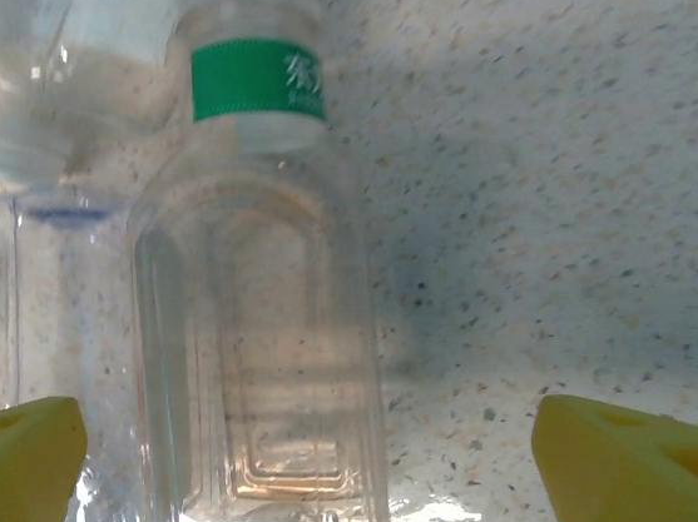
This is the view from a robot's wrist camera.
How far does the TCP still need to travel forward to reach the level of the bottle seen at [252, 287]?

7cm.

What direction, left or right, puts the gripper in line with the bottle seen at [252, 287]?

Left.

